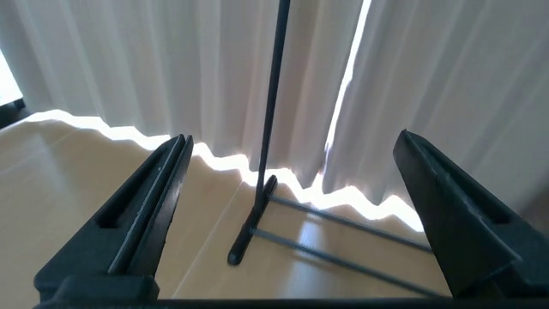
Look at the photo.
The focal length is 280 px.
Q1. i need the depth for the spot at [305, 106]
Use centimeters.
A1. Maybe 87.9 cm.

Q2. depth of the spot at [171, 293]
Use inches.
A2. 27.9 in, roughly.

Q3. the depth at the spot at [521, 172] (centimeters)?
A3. The camera is 76.0 cm from the spot at [521, 172].

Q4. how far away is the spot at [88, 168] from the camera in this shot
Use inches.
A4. The depth is 40.7 in.

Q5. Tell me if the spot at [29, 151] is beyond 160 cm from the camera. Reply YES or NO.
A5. NO

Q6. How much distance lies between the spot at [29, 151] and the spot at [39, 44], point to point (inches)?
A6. Approximately 16.4 in.

